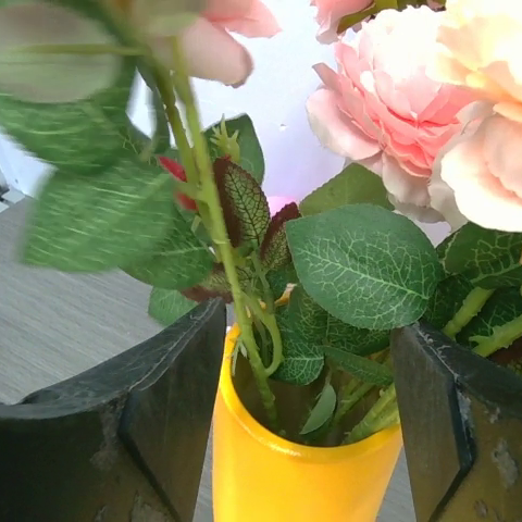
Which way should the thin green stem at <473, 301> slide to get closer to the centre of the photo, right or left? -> left
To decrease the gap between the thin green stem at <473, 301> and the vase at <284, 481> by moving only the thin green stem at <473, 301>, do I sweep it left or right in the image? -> left
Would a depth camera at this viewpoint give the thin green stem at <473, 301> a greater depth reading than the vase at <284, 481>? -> no
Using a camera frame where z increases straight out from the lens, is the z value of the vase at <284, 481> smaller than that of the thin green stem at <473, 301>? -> no
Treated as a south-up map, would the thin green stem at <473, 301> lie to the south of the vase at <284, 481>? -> yes
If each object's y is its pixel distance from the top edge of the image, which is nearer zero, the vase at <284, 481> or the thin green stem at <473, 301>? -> the thin green stem
